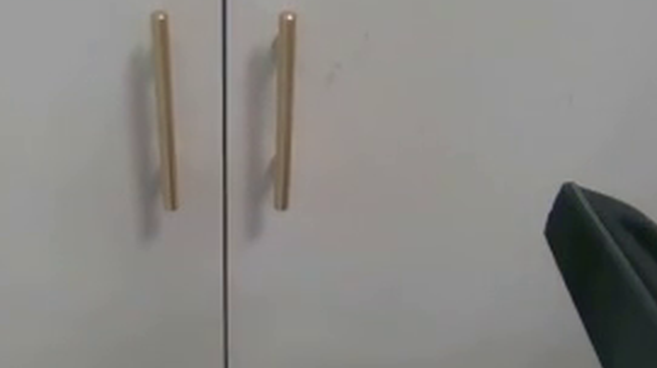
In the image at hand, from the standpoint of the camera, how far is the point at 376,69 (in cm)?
55.5

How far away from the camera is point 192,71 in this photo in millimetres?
537

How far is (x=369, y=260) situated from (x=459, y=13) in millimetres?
207

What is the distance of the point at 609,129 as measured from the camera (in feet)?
1.995

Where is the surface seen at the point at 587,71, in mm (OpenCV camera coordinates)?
(172, -75, 579)

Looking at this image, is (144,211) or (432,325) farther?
(432,325)

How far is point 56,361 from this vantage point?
2.181ft

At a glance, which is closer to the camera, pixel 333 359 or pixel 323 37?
pixel 323 37

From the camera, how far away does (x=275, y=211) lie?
0.609m

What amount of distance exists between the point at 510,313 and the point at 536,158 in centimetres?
15.4

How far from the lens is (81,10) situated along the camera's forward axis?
504 mm

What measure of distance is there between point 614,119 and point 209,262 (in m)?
0.314

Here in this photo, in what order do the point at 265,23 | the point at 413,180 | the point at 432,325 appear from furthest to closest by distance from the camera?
the point at 432,325 > the point at 413,180 > the point at 265,23

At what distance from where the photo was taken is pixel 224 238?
0.617 metres

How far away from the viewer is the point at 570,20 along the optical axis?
1.826 ft

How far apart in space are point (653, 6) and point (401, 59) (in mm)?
162

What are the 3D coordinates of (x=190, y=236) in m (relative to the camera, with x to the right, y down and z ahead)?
(-0.108, 0.041, 0.611)

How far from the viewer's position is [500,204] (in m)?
0.633

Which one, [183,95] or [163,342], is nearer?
[183,95]

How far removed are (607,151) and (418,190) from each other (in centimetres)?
13.7

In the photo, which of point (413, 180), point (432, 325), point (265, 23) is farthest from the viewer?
point (432, 325)

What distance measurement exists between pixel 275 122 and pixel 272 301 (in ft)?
0.548

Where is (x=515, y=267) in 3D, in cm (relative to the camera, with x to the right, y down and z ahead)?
(14.8, 6.9, 66.9)
